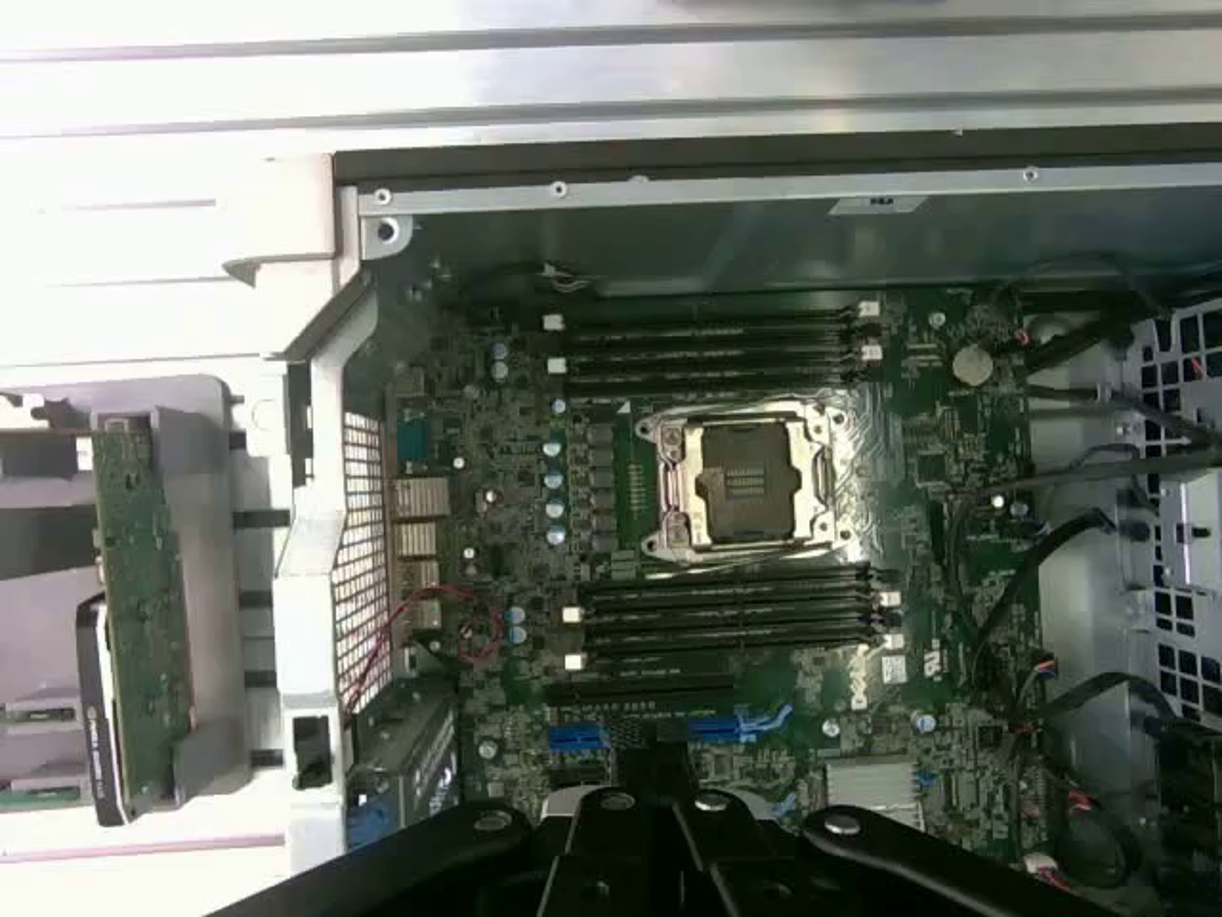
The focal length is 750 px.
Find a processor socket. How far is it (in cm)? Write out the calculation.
Location: (736, 480)
Edges: (658, 488), (832, 474)
Size in pixels = √((832 − 658)² + (488 − 474)²) = 175 px
Real size ≈ 8.3 cm
Depth = focal length × real size / size in pixels = 750 × 8.3 / 175 = 35.6 cm
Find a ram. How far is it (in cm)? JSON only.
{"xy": [39, 717], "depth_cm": 34.3}
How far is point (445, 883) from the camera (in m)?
0.089
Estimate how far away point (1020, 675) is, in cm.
36.1
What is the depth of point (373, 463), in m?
0.310
